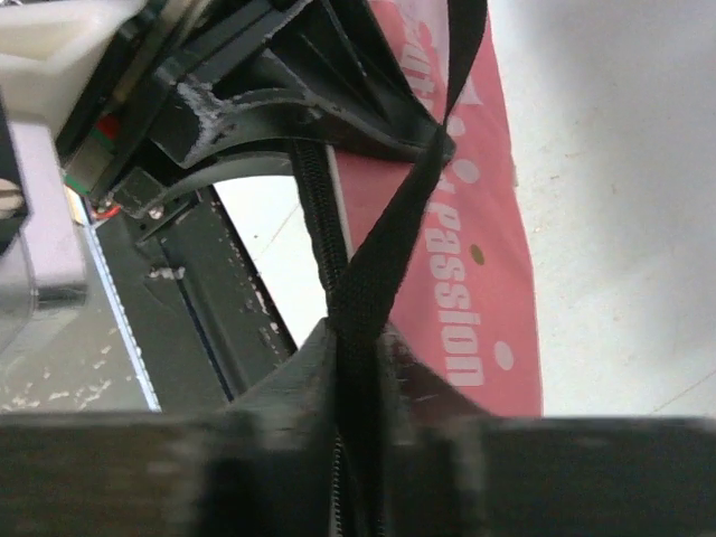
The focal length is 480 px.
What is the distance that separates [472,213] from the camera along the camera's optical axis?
194 millimetres

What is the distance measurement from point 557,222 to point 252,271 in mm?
232

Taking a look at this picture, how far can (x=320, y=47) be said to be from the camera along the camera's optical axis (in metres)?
0.155

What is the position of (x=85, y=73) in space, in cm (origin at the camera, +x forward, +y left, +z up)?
(10.0, 5.7, 4.1)

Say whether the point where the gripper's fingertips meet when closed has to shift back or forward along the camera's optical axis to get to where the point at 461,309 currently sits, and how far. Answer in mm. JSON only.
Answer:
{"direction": "forward", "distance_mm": 28}

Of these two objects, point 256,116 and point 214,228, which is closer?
point 256,116

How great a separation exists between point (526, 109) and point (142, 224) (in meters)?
0.331

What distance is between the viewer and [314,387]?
0.090 metres

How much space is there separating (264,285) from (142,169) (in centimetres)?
26.7

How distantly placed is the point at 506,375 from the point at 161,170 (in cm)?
13.8

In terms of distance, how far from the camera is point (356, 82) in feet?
0.537

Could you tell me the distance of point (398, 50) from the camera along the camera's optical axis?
187 millimetres

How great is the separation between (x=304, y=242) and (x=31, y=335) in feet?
0.959

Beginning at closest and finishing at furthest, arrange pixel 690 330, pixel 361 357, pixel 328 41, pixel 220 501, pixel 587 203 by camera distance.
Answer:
1. pixel 220 501
2. pixel 361 357
3. pixel 328 41
4. pixel 690 330
5. pixel 587 203

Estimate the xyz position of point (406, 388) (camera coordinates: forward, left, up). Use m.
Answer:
(0.089, -0.009, -0.022)

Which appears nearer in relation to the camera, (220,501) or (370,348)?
(220,501)

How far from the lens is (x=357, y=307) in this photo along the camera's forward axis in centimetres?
12.5

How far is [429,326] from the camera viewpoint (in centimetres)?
16.5

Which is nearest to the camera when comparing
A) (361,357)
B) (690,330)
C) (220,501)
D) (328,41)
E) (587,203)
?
(220,501)

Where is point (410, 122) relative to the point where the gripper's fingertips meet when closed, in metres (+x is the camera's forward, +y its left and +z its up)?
(0.032, -0.020, 0.073)

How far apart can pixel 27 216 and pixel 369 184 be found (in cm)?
10.9

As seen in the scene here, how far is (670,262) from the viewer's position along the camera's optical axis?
0.293 meters

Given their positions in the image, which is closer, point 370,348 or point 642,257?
point 370,348

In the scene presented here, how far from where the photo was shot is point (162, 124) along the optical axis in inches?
4.31

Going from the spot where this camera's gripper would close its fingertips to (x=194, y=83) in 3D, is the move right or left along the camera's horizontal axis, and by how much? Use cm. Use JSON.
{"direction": "left", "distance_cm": 3.5}

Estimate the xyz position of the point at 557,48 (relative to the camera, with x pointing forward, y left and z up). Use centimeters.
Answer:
(34.4, -14.4, 15.8)

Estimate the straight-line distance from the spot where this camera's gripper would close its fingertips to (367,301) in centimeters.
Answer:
2.5
